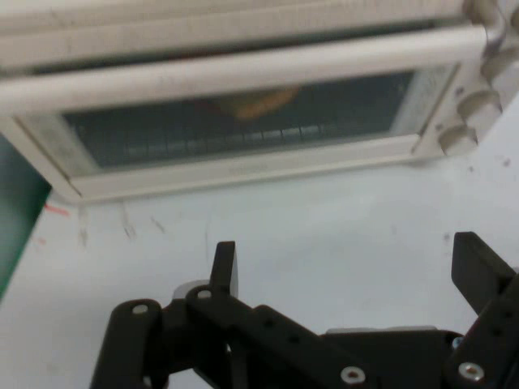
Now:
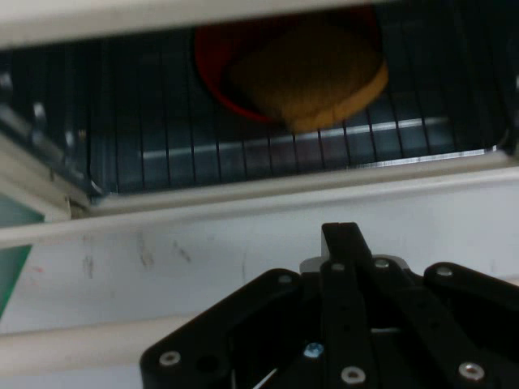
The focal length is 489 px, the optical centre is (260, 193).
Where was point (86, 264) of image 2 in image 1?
[81, 235]
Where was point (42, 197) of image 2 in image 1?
[55, 169]
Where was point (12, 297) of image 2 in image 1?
[20, 261]
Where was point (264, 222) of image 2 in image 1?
[223, 201]
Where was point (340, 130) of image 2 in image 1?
[279, 130]
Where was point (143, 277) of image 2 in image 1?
[126, 244]
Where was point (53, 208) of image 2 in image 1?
[60, 181]
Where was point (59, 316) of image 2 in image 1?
[59, 274]
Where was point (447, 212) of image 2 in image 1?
[360, 191]
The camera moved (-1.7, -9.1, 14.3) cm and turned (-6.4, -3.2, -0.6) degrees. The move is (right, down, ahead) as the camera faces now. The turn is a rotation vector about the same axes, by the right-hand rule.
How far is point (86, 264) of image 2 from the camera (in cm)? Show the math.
In image 1: (81, 235)
Lens distortion: small
Without the rotation = (81, 235) rotated by (6.4, 3.2, 0.6) degrees = (112, 178)
Disparity in y = 178 - 264 = -86 px
Pixels from centre = 178 - 193 = -15 px
Depth = (focal length · move down - pixels from centre · move ahead) / disparity = (489 · (-9.1) - (-15) · 14.3) / (-86) = (-4449.9 - (-214.5)) / (-86) = -4235.4 / (-86) = 49.2 cm
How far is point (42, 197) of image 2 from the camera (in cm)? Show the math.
In image 1: (55, 169)
Lens distortion: small
Without the rotation = (55, 169) rotated by (6.4, 3.2, 0.6) degrees = (85, 113)
Disparity in y = 113 - 197 = -84 px
Pixels from centre = 113 - 193 = -80 px
Depth = (focal length · move down - pixels from centre · move ahead) / disparity = (489 · (-9.1) - (-80) · 14.3) / (-84) = (-4449.9 - (-1144)) / (-84) = -3305.9 / (-84) = 39.4 cm
